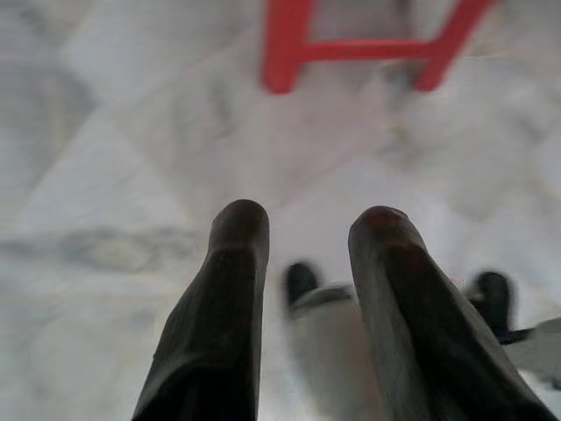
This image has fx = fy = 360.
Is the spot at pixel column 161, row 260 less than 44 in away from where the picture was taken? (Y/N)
Y
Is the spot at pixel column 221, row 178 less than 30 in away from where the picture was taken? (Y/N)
Y
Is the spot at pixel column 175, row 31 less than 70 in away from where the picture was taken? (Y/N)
Y
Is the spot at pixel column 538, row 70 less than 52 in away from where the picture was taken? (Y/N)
Y
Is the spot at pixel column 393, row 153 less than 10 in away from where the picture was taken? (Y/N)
N
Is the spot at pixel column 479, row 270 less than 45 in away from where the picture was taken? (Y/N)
Y
